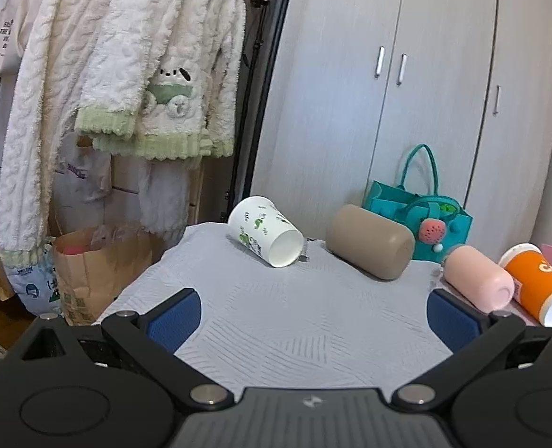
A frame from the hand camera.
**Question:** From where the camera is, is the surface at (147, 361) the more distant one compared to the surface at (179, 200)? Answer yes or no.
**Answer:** No.

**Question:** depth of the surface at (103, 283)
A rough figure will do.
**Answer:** 90 cm.

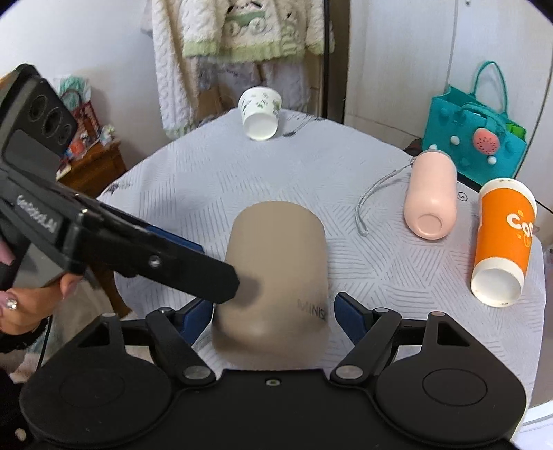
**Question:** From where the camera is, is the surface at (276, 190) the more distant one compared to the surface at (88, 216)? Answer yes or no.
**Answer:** Yes.

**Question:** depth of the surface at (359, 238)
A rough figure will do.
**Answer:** 25 cm.

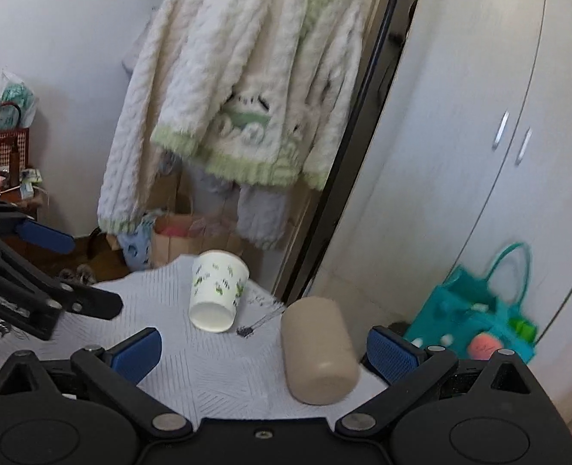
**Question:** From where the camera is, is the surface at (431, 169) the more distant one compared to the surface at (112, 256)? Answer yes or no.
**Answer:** No.

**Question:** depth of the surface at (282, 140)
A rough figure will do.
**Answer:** 70 cm.

